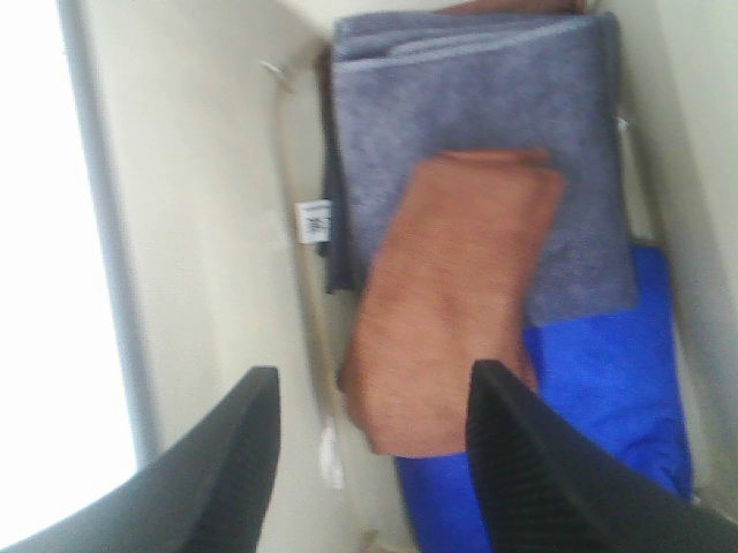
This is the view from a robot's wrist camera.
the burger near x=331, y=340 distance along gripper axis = burger not found
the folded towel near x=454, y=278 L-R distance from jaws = right: 5cm
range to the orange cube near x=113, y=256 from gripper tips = not in the image
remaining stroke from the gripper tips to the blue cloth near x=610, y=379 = 19cm
